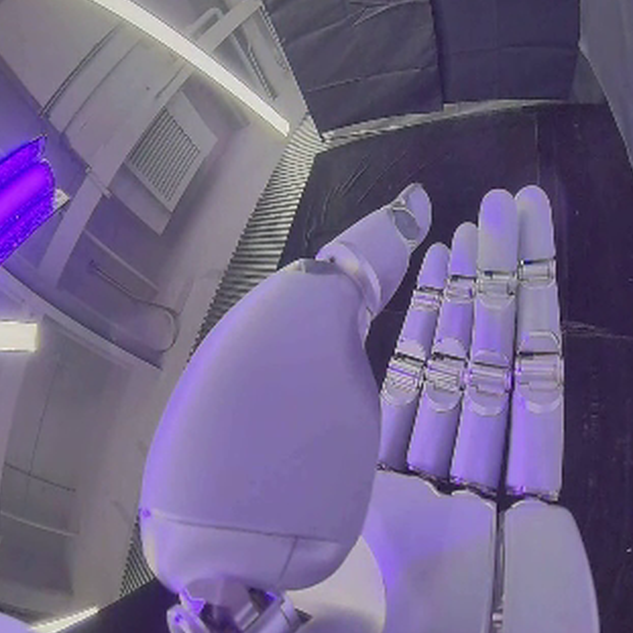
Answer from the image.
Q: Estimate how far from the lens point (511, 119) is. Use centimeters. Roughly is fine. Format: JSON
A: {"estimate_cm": 84}
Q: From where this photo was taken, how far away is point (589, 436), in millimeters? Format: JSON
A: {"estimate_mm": 451}
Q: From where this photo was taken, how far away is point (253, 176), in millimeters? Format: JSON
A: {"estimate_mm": 2014}
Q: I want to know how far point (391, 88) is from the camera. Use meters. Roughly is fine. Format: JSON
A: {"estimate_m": 1.05}
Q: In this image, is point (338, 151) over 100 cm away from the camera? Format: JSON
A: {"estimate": true}
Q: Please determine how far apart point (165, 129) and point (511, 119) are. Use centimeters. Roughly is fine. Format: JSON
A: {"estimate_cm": 203}
